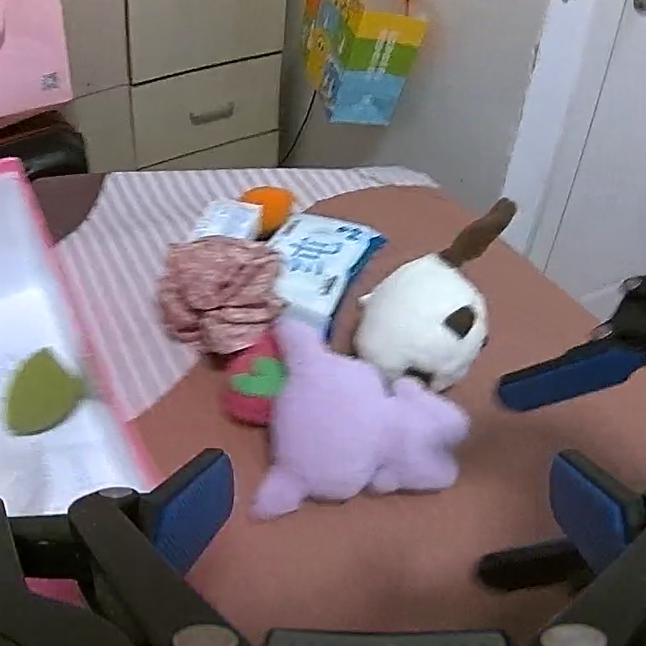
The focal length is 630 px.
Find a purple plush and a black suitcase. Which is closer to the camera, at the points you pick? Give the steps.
Purple plush: at (343, 437), depth: about 29.3 cm
Black suitcase: at (49, 145), depth: about 83.2 cm
Comparison: 29.3 < 83.2
Closer: purple plush
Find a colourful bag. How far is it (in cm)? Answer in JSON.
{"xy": [362, 27], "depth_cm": 81.7}
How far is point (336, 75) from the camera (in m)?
0.901
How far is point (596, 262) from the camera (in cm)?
113.1
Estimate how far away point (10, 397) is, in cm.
30.5
